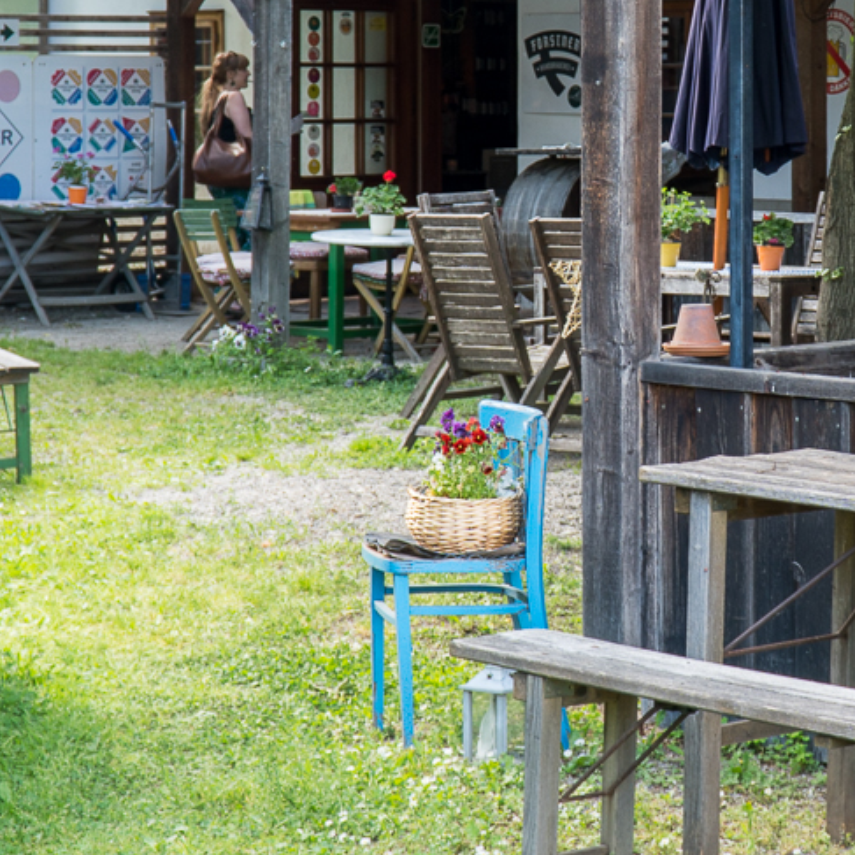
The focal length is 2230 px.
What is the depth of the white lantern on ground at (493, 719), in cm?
523.8
